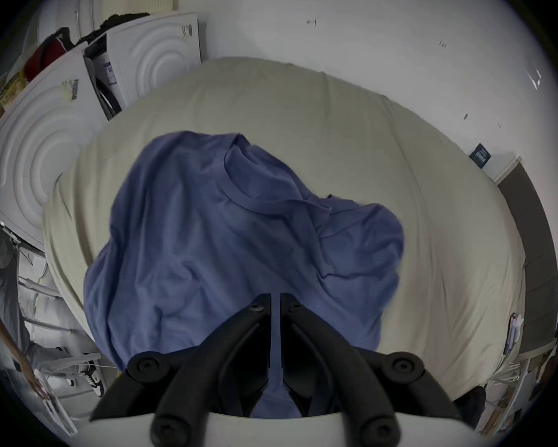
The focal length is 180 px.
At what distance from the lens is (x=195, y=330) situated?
15.5cm

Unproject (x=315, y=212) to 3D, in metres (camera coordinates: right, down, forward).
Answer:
(0.049, -0.015, 0.229)

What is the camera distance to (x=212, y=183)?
233mm

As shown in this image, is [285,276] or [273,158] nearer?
[285,276]

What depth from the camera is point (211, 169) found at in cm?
24.1

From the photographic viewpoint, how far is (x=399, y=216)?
26.1cm

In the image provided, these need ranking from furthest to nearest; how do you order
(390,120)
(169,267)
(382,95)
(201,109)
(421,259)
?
(382,95), (390,120), (201,109), (421,259), (169,267)

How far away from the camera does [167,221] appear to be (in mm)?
200

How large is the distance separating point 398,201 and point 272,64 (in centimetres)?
79.8

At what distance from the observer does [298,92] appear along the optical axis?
424 mm

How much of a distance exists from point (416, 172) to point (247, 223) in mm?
410

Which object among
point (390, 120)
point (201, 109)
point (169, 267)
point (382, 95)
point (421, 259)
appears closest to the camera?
point (169, 267)

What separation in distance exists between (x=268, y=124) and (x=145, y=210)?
279 mm

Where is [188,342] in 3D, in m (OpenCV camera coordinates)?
(-0.099, 0.132, 0.147)

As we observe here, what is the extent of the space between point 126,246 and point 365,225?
0.340 m

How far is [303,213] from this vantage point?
22.6 centimetres

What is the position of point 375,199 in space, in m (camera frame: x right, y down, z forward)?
(0.164, -0.040, 0.269)

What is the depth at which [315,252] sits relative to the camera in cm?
21.2

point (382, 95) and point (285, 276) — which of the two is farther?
point (382, 95)

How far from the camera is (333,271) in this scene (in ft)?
0.681

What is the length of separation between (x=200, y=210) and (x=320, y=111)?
37.6 centimetres

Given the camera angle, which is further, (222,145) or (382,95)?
(382,95)

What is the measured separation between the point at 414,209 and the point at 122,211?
49.1 cm
